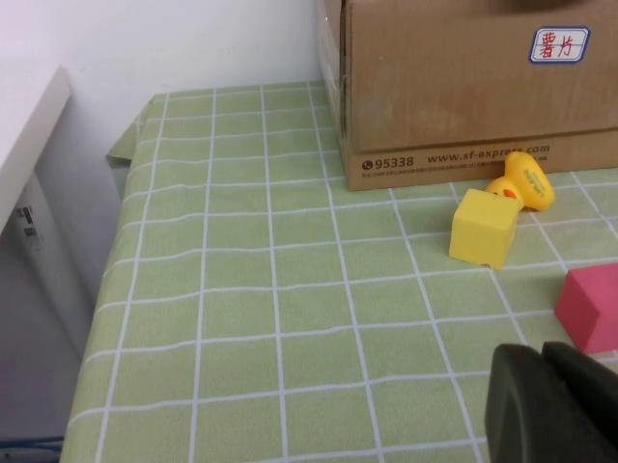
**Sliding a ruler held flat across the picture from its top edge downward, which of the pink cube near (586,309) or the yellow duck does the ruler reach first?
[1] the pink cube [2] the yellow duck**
2

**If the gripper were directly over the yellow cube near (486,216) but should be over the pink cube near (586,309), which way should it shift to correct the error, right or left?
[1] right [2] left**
1

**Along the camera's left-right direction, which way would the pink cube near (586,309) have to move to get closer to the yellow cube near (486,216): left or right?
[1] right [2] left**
2

